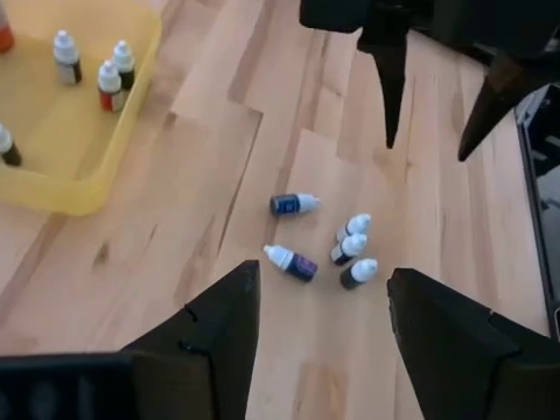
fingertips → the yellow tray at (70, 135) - 0.305m
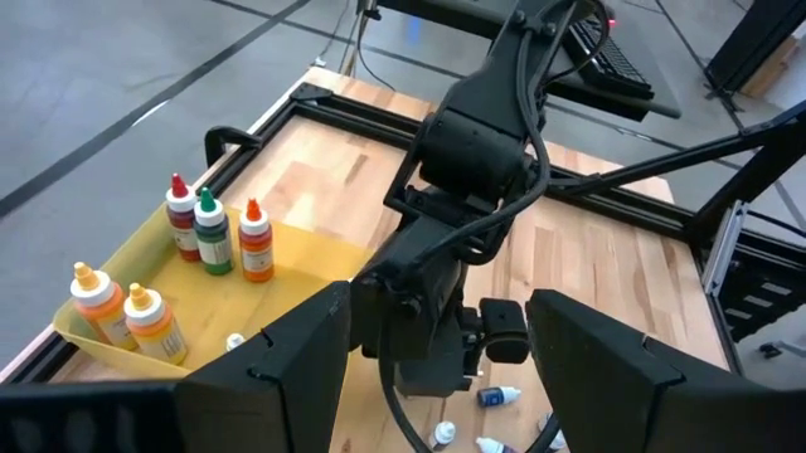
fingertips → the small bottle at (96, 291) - 0.342m
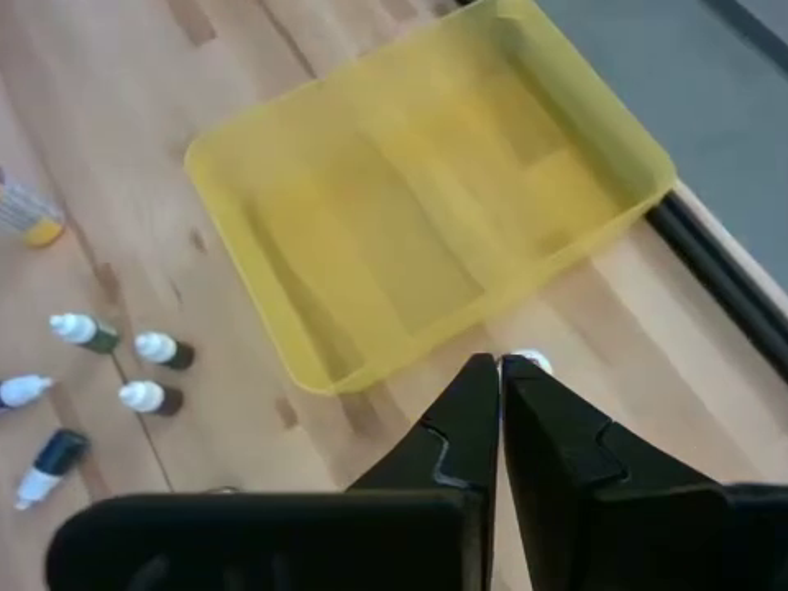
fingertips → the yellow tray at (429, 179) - 0.305m
